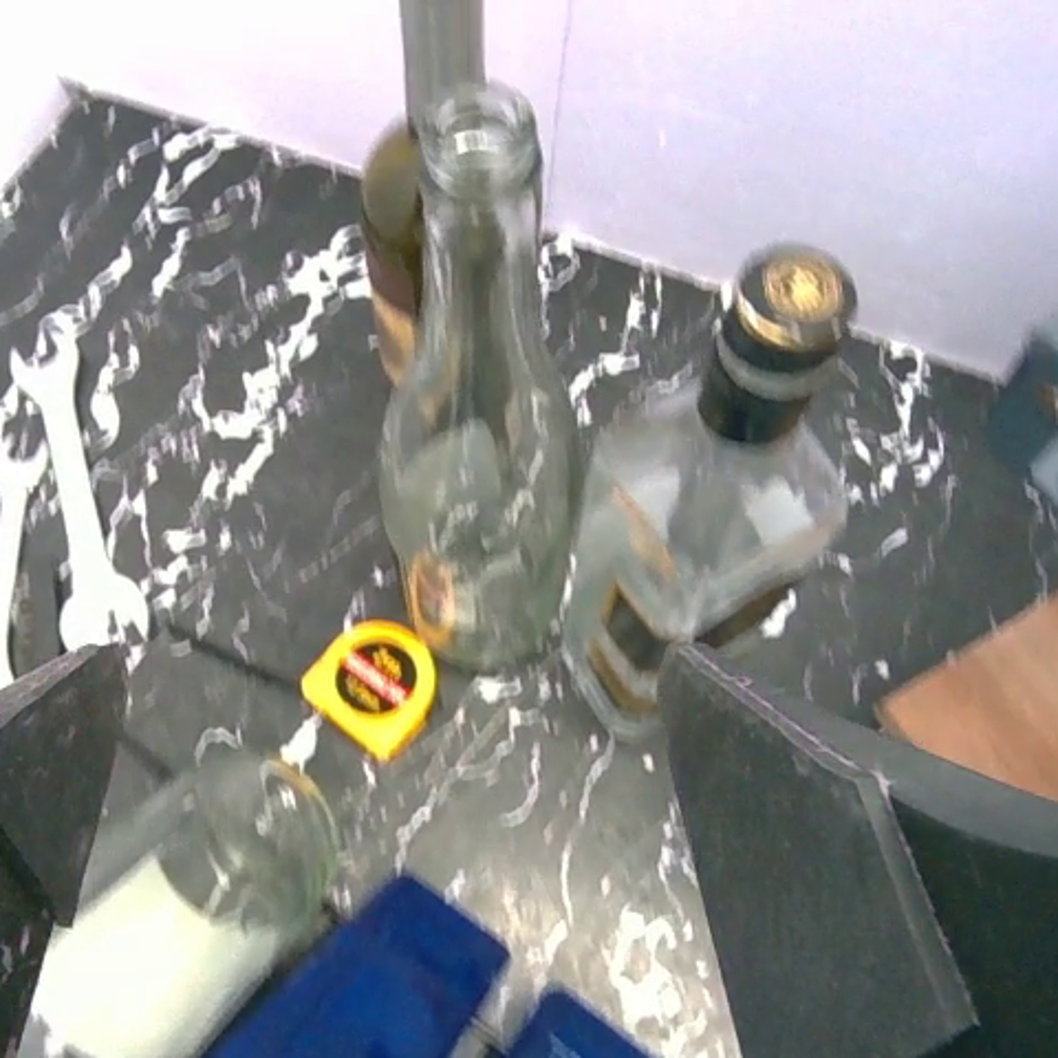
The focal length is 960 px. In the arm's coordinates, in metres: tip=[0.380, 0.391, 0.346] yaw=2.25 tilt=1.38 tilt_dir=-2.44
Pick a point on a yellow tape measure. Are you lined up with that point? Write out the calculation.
Yellow tape measure: at (371, 677)
Going straight down, the gripper lands at: (460, 912)
Error right in the picture ≈ -0.040 m
Error up in the picture ≈ 0.112 m
Picture right, in the arm's axes = (cos(yaw), sin(yaw)) = (cos(2.25), sin(2.25)) = (-0.628, 0.778)
Picture up, in the arm's axes = (-sin(yaw), cos(yaw)) = (-0.778, -0.628)
Move = error right × picture right + error up × picture up = -0.040 × (-0.628, 0.778) + 0.112 × (-0.778, -0.628) = (-0.062, -0.101) m
New position = tip + move = (0.380, 0.391) + (-0.062, -0.101) = (0.318, 0.290) m
Length of the move = √((-0.062)² + (-0.101)²) = 0.119 m
Lined up (within 0.02 m)? 0.119 ≥ 0.02, so no
